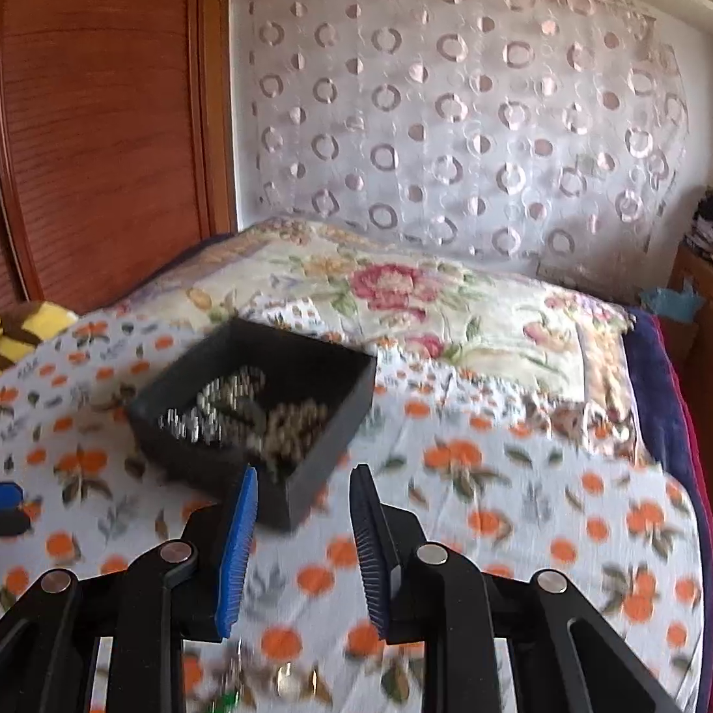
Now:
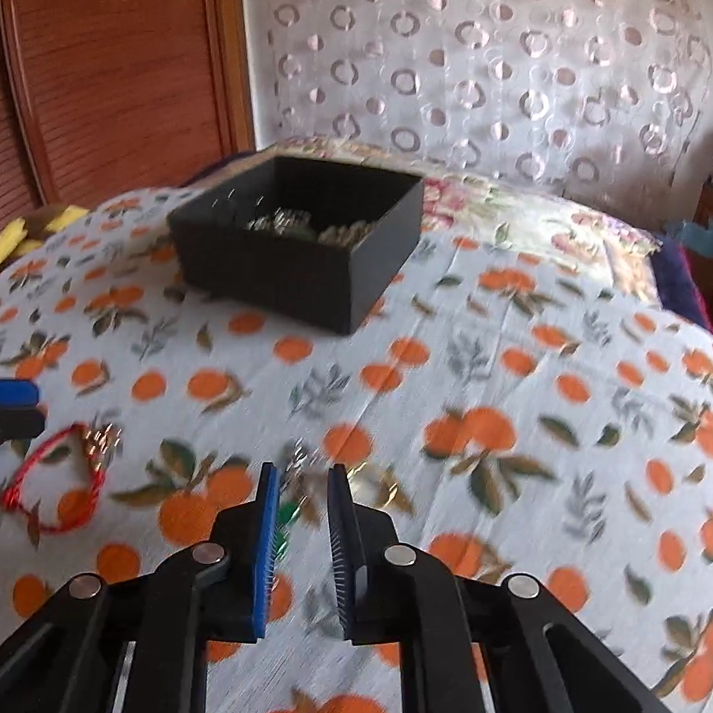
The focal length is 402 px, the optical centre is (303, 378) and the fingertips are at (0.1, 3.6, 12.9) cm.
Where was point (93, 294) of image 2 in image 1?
[61, 451]
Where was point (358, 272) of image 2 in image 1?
[298, 486]
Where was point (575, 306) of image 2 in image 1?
[519, 478]
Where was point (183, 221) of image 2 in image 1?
[136, 419]
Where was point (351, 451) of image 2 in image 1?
[284, 651]
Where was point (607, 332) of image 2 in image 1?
[548, 505]
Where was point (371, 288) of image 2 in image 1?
[315, 483]
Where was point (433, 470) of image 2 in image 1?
[352, 668]
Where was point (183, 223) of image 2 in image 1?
[136, 420]
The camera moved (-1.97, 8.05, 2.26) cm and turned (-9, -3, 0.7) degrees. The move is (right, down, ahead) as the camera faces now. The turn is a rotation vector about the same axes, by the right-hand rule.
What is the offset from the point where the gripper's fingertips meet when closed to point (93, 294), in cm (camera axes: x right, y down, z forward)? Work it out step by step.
Match in image 1: (61, 451)
Lens distortion: too large to triangulate
Estimated depth ≈ 27.6 cm
Right of the camera ≈ -16.2 cm
Down from the camera ≈ -6.5 cm
From the fingertips = (right, down, depth) − fingertips = (-16.2, -6.5, 27.6) − (0.1, 3.6, 12.9) = (-16.3, -10.1, 14.7) cm
Would closing now pinch that exact spot? no
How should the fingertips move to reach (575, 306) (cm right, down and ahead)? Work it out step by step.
Match in image 1: (519, 478)
Lens distortion: too large to triangulate
Estimated depth ≈ 22.9 cm
Right of the camera ≈ 18.9 cm
Down from the camera ≈ -5.0 cm
From the fingertips = (right, down, depth) − fingertips = (18.9, -5.0, 22.9) − (0.1, 3.6, 12.9) = (18.8, -8.6, 10.0) cm
Would closing now pinch that exact spot? no
